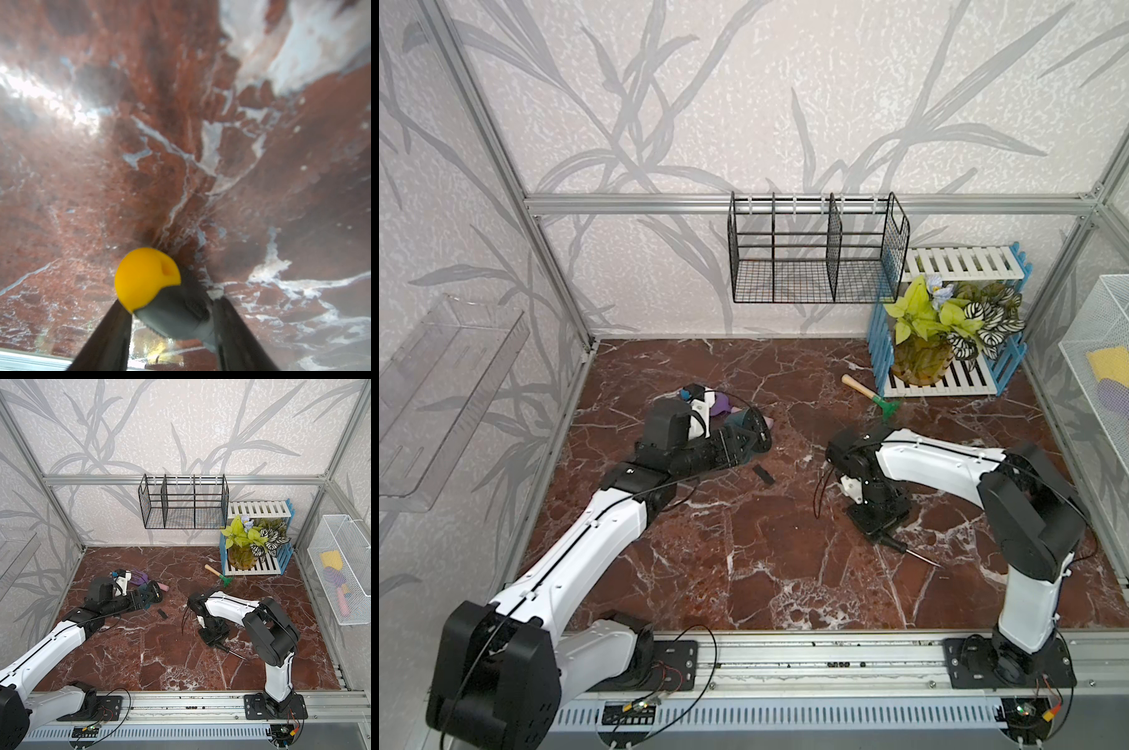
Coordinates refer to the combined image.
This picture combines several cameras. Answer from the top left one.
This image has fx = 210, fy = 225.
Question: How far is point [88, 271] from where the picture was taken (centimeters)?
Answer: 10

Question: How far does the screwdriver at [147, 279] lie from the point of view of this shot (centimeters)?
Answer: 8

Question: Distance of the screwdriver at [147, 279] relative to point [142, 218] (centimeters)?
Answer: 2

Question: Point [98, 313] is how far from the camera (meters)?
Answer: 0.13

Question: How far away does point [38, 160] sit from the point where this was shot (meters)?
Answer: 0.06

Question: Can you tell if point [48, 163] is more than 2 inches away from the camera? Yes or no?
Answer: yes

